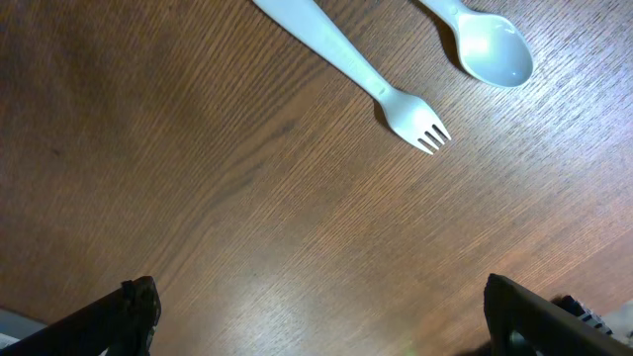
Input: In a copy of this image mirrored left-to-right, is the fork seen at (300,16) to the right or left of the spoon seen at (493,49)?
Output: right
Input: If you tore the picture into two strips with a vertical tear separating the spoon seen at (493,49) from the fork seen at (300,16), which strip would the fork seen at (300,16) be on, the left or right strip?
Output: left
